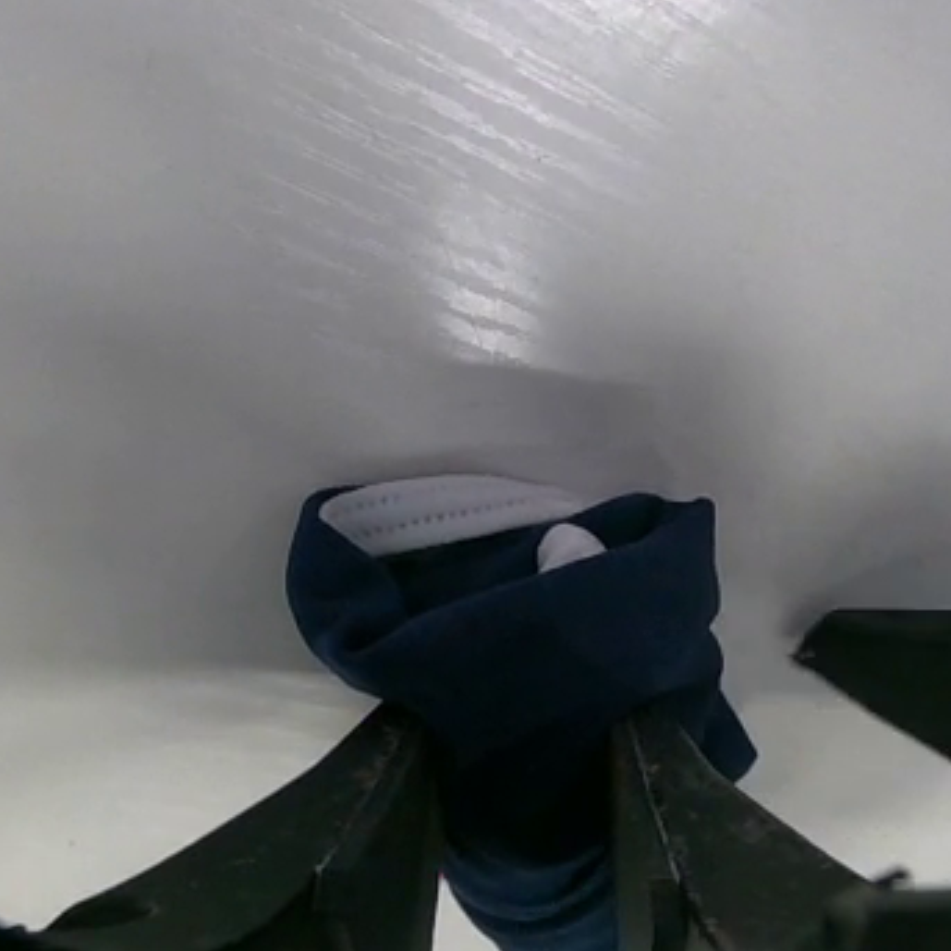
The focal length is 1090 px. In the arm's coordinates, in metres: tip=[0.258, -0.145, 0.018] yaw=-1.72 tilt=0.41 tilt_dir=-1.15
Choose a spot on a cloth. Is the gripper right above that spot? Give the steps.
Cloth: at (514, 658)
Spot straight below the gripper: (525, 701)
Error right in the image ≈ -0.005 m
Error up in the image ≈ 0.019 m
Image right, in the arm's axes = (cos(yaw), sin(yaw)) = (cos(-1.72), sin(-1.72)) = (-0.149, -0.989)
Image up, in the arm's axes = (-sin(yaw), cos(yaw)) = (0.989, -0.149)
Move = error right × image right + error up × image up = -0.005 × (-0.149, -0.989) + 0.019 × (0.989, -0.149) = (0.020, 0.002) m
Target = tip + move = (0.258, -0.145) + (0.020, 0.002) = (0.278, -0.143) m
Distance to move = √(0.020² + 0.002²) = 0.02010 m
Lined up (within 0.02 m)? 0.02010 ≥ 0.02, so no
